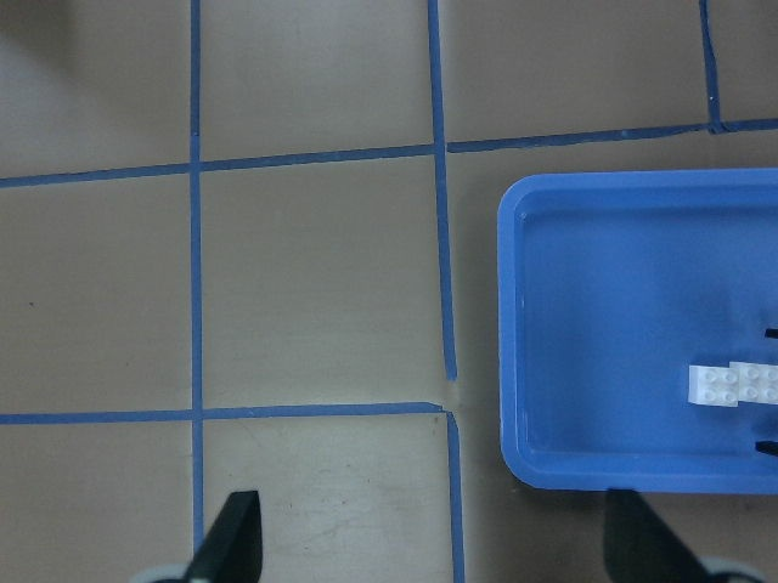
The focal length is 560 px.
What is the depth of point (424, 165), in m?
0.532
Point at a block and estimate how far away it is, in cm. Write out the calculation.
Location: (711, 383)
Edges: (712, 404), (714, 367)
Apparent size = sqrt((714 - 712)^2 + (404 - 367)^2) = 37 px
Physical size: about 3.1 cm
Depth = focal length * physical size / apparent size = 560 * 3.1 / 37 = 46.9 cm
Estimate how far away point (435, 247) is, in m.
0.524
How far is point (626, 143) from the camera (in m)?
0.512
